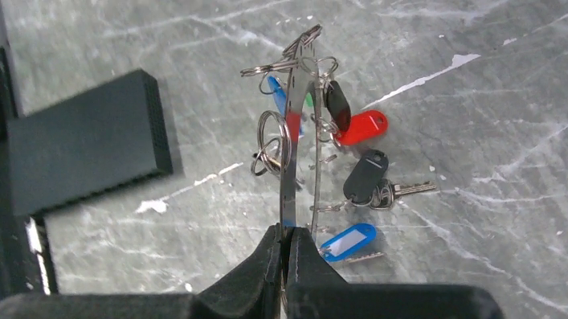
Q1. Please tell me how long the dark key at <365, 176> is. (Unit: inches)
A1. 1.8 inches

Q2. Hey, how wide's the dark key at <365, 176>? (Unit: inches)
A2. 0.9 inches

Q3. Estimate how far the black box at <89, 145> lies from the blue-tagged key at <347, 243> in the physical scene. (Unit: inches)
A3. 10.0 inches

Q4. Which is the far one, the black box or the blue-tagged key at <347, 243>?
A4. the black box

